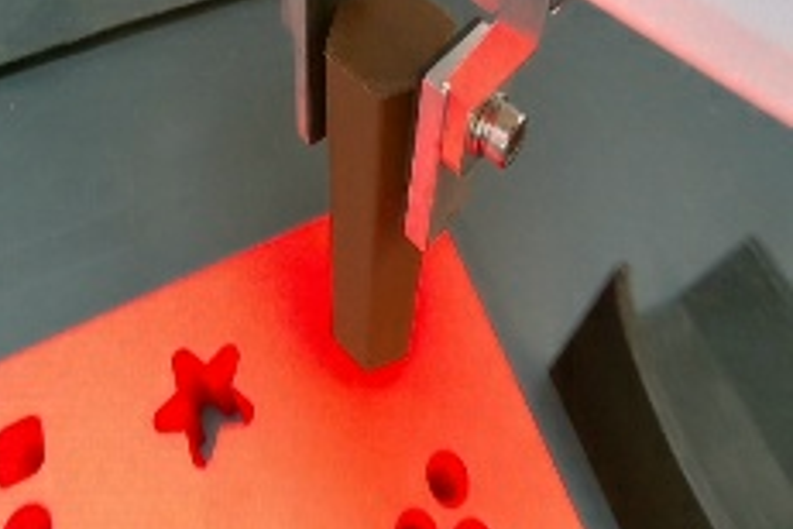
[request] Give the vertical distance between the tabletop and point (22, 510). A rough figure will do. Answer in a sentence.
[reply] It's 48 millimeters up.
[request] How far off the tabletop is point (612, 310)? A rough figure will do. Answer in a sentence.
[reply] It's 63 millimeters up.
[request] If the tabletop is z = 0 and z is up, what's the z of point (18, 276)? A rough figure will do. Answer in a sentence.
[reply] It's 0 millimeters up.
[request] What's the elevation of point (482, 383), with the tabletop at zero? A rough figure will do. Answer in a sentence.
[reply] It's 49 millimeters up.
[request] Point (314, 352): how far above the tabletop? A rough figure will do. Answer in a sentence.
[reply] It's 49 millimeters up.
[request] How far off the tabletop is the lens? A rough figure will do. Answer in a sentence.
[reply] It's 247 millimeters up.
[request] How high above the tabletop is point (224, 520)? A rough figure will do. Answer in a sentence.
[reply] It's 49 millimeters up.
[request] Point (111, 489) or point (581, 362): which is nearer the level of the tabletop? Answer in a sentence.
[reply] It's point (581, 362).
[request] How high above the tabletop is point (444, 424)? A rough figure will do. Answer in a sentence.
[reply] Its height is 49 millimeters.
